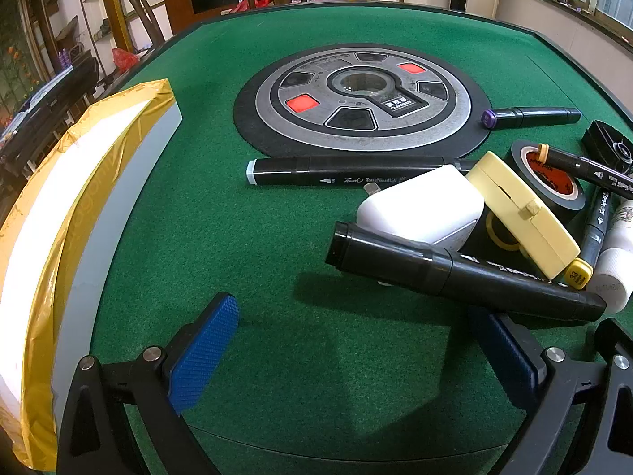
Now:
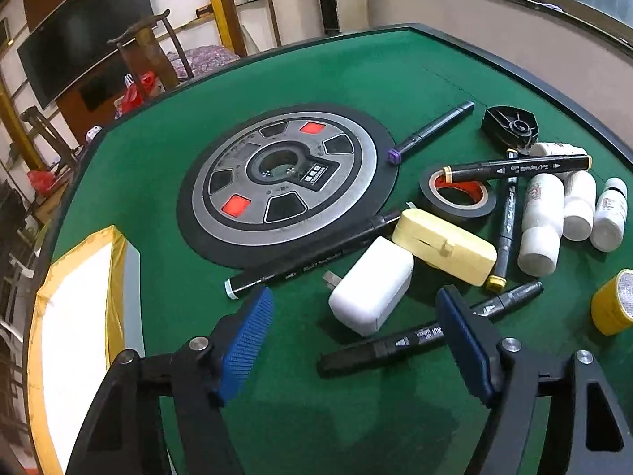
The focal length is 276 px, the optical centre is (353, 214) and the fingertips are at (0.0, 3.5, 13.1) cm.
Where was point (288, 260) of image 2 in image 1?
[332, 163]
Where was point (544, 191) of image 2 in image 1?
out of view
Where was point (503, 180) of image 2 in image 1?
[596, 188]
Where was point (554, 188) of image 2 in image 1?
out of view
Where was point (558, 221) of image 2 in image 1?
out of view
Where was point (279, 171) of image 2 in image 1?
[361, 91]
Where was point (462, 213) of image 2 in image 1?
[550, 195]
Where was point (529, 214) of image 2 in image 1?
[615, 234]
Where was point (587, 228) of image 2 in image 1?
out of view
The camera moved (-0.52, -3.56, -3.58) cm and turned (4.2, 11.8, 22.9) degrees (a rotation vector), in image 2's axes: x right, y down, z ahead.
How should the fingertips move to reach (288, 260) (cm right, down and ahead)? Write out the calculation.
In image 1: (332, 163)
Lens distortion: small
With the camera's turn undone = (332, 163) rotated by (-4.2, -11.8, -22.9) degrees = (260, 206)
Parallax in y = 206 − 260 = -54 px
Pixels from centre = 206 − 214 = -8 px
Depth = (focal length × move down − pixels from centre × move ahead) / parallax = (276 × (-3.56) − (-8) × (-3.58)) / (-54) = (-982.56 − 28.64) / (-54) = -1011.2 / (-54) = 18.7 cm
Right of the camera = (x − centre x) × depth / focal length = (288 − 353) × 18.7 / 276 = -4.4 cm
Down from the camera = (y − centre y) × depth / focal length = (260 − 214) × 18.7 / 276 = 3.1 cm
Offset = (right, down, depth) − fingertips = (-4.4, 3.1, 18.7) − (0.0, 3.5, 13.1) = (-4.4, -0.4, 5.6) cm
If I closed now, would that point be between the fingertips? no
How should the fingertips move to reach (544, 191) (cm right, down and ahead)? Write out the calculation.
In image 1: out of view, so can't triangulate
Depth ≈ 17.0 cm
Right of the camera ≈ 14.4 cm
Down from the camera ≈ -1.7 cm
Offset = (right, down, depth) − fingertips = (14.4, -1.7, 17.0) − (0.0, 3.5, 13.1) = (14.4, -5.2, 3.9) cm
If I closed now, would that point be between the fingertips? no
